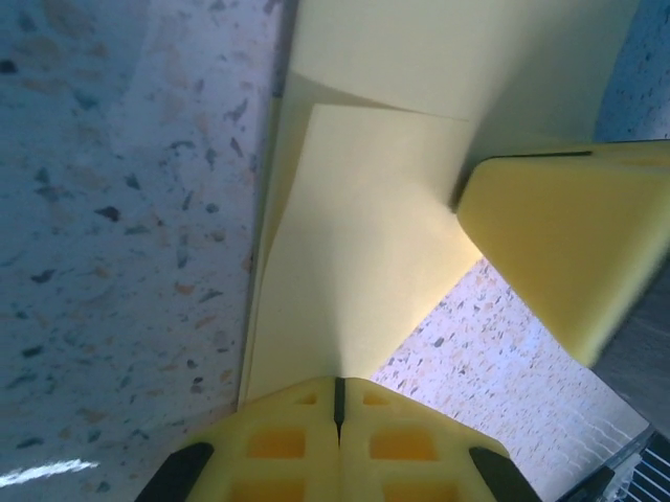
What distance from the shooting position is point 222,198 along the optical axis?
6.0 centimetres

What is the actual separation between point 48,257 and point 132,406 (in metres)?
0.03

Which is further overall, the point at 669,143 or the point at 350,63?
the point at 669,143

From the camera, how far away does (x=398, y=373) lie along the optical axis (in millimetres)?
109

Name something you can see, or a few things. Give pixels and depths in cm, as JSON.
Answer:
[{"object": "paper", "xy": [356, 241], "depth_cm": 8.0}]

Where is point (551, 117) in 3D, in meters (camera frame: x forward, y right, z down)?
(0.100, 0.054, -0.033)

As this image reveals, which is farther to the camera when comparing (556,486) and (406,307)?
(556,486)

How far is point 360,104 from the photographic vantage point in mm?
67

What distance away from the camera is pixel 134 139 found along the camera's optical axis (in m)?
0.05

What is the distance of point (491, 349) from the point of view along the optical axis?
138 millimetres

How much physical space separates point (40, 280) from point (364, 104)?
0.05 metres

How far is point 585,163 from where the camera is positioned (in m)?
0.07

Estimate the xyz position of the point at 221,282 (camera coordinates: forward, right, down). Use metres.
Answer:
(0.066, -0.018, 0.005)

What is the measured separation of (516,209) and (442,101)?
0.03 m

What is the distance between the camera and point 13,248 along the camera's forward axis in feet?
0.16

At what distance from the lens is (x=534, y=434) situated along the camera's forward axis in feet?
0.70

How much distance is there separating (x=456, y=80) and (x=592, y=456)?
16.04 inches

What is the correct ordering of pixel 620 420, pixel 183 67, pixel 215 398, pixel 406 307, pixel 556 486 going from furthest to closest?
pixel 620 420
pixel 556 486
pixel 406 307
pixel 215 398
pixel 183 67
